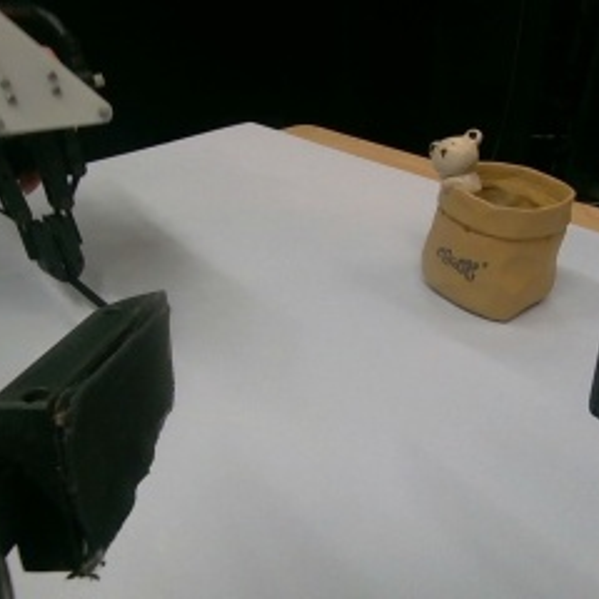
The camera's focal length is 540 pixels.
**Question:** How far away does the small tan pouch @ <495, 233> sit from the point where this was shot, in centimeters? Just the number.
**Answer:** 30.9

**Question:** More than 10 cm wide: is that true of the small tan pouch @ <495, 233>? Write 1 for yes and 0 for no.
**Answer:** 0

